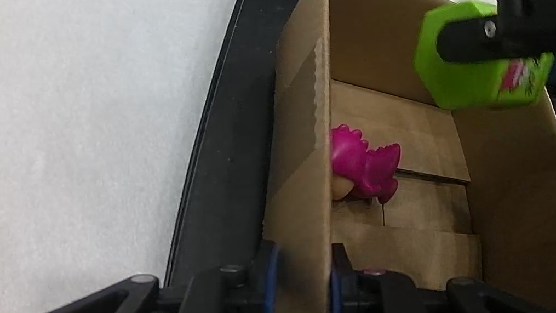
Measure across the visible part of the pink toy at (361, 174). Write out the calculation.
True size: about 3.5 cm
Endpoints: (359, 200), (366, 139)
Size in the image = sqrt((366 - 359)^2 + (200 - 139)^2) = 61 px
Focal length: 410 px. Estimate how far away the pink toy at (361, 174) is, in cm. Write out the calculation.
Depth = focal length * true size / size in the image = 410 * 3.5 / 61 = 23.5 cm
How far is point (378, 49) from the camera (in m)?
0.267
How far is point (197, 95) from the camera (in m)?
0.256
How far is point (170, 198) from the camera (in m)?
0.220
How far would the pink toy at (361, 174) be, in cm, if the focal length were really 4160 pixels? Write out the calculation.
Depth = focal length * true size / size in the image = 4160 * 3.5 / 61 = 238.7 cm
